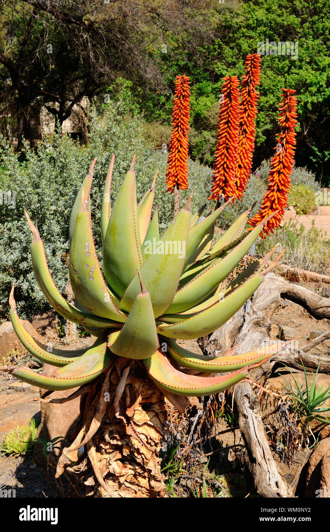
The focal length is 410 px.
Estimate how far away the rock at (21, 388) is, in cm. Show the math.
Endpoints: (6, 390), (39, 389)
Actual size ≈ 32.3 cm
Size in pixels = √((39 − 6)² + (390 − 389)²) = 33 px
Depth = focal length × actual size ÷ size in pixels = 410 × 32.3 ÷ 33 = 401.3 cm
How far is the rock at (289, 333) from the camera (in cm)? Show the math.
Endpoints: (278, 333), (297, 333)
Actual size ≈ 22.3 cm
Size in pixels = 297 − 278 = 19 px
Depth = focal length × actual size ÷ size in pixels = 410 × 22.3 ÷ 19 = 481.2 cm
